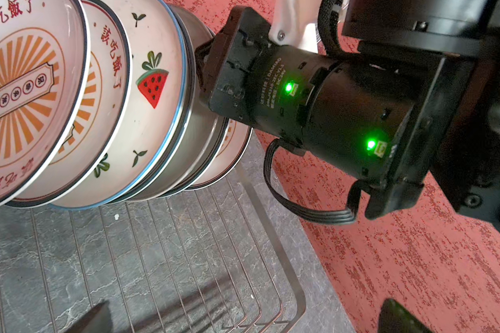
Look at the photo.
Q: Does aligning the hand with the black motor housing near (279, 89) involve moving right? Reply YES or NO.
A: YES.
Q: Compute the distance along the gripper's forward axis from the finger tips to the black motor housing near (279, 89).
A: 104 millimeters.
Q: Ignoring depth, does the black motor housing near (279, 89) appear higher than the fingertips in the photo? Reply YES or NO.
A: YES.
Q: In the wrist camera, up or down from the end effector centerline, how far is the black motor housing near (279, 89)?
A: Up: 50 millimeters.
